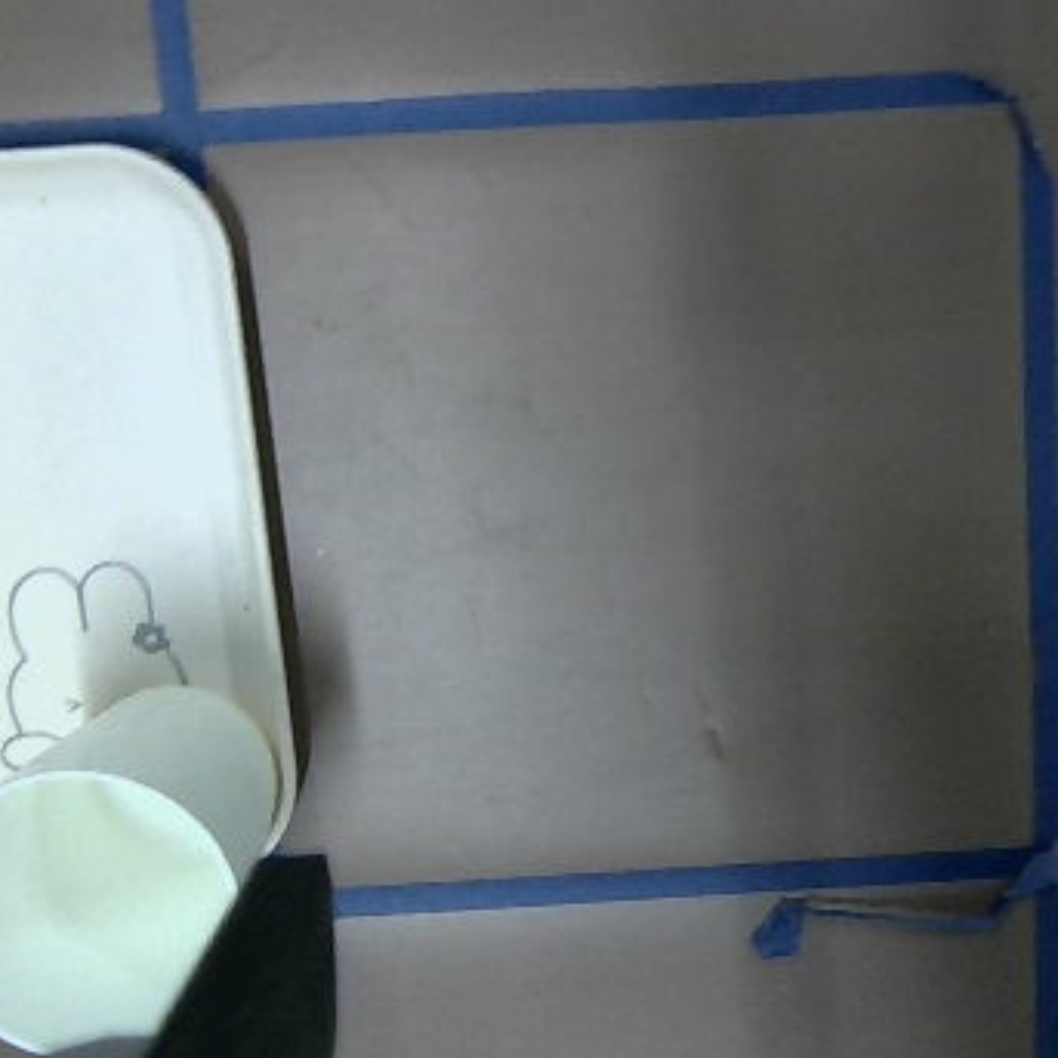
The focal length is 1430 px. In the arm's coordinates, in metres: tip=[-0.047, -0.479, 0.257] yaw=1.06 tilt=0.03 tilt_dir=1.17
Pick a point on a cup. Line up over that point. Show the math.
Cup: pixel (78, 889)
Where the gripper would land: (693, 468)
Error right in the image ≈ -0.180 m
Error up in the image ≈ -0.113 m
Image right, in the arm's axes = (cos(yaw), sin(yaw)) = (cos(1.06), sin(1.06)) = (0.489, 0.872)
Image up, in the arm's axes = (-sin(yaw), cos(yaw)) = (-0.872, 0.489)
Move = error right × image right + error up × image up = -0.180 × (0.489, 0.872) + (-0.113) × (-0.872, 0.489) = (0.011, -0.212) m
Target = tip + move = (-0.047, -0.479) + (0.011, -0.212) = (-0.036, -0.691) m
Distance to move = √(0.011² + (-0.212)²) = 0.212 m
Already lined up (within 0.02 m)? 0.212 ≥ 0.02, so no
